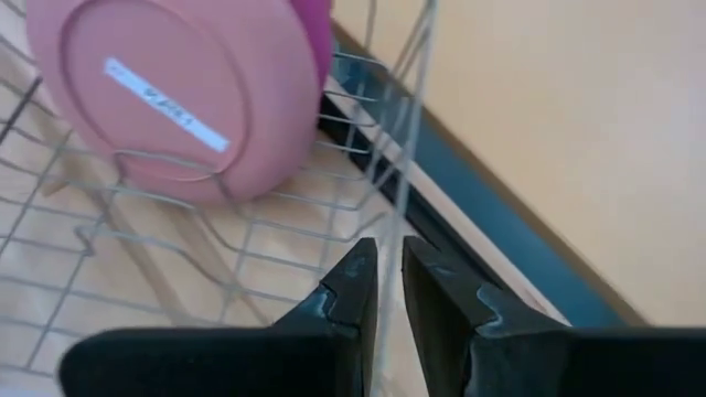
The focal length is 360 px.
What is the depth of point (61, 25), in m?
0.201
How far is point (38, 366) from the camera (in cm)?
26.0
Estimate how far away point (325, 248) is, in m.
0.302
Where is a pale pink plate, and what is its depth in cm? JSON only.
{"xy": [180, 76], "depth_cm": 21.0}
